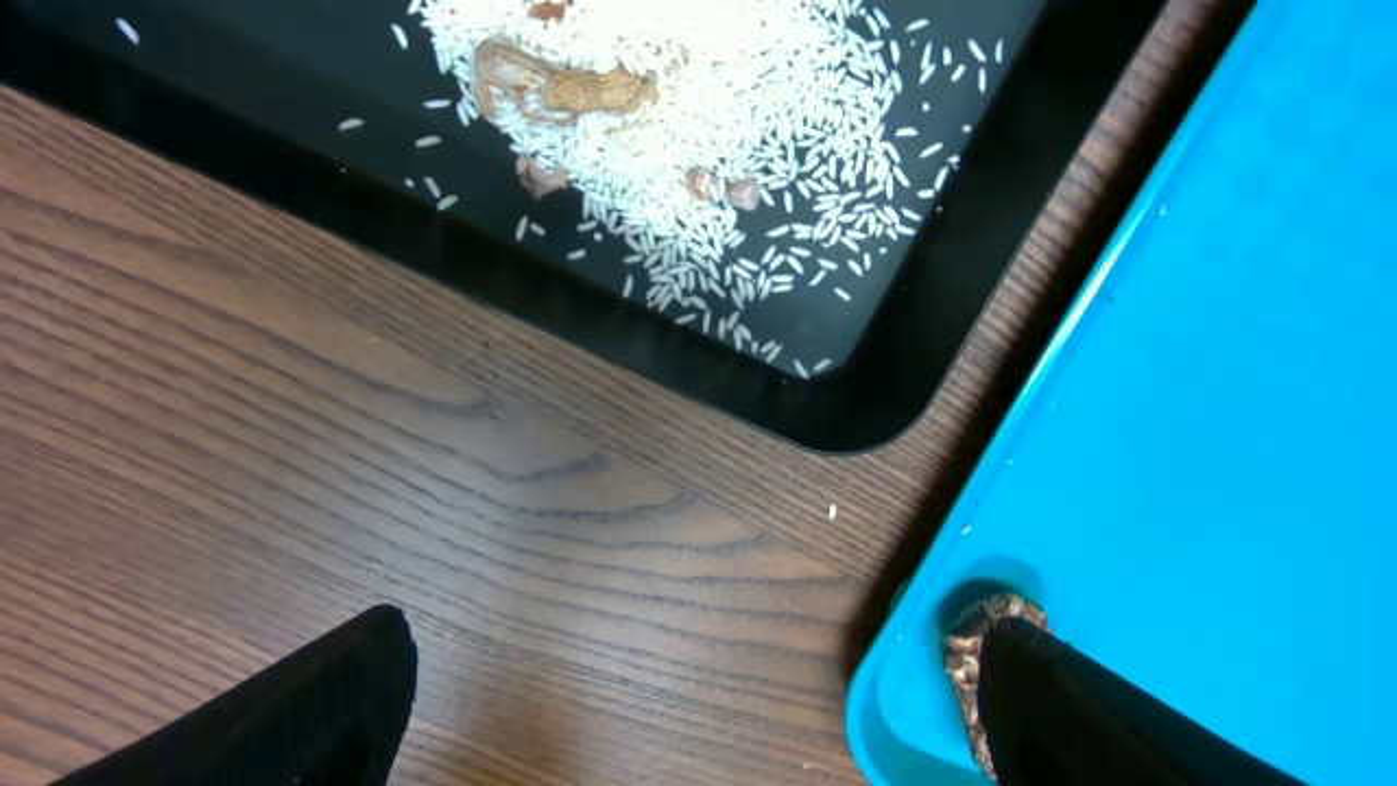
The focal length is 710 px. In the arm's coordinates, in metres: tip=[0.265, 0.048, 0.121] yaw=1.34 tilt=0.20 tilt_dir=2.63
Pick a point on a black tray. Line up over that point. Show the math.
Black tray: pixel (249, 73)
Going straight down, the gripper lands at: (675, 396)
Offset right in the image ≈ -0.113 m
Offset up in the image ≈ 0.092 m
Image right, in the arm's axes = (cos(yaw), sin(yaw)) = (cos(1.34), sin(1.34)) = (0.229, 0.973)
Image up, in the arm's axes = (-sin(yaw), cos(yaw)) = (-0.973, 0.229)
Move = offset right × image right + offset up × image up = -0.113 × (0.229, 0.973) + 0.092 × (-0.973, 0.229) = (-0.115, -0.089) m
Target = tip + move = (0.265, 0.048) + (-0.115, -0.089) = (0.150, -0.041) m
Length of the move = √((-0.115)² + (-0.089)²) = 0.145 m
Lined up before the move (within 0.02 m)? 0.145 ≥ 0.02, so no
